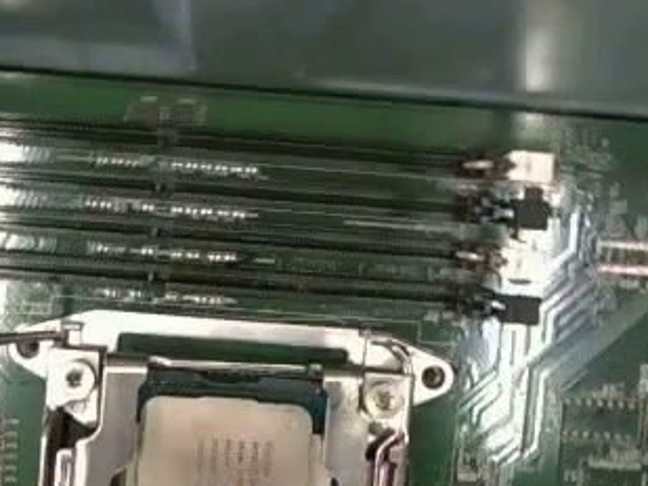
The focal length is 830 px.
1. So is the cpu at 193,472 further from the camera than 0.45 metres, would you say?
no
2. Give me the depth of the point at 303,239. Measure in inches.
approx. 7.6 inches
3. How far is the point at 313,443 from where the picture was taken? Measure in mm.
approx. 192 millimetres
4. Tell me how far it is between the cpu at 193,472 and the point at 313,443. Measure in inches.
approx. 1.1 inches
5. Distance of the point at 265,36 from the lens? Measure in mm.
approx. 139 millimetres
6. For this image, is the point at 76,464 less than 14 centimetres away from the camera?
no
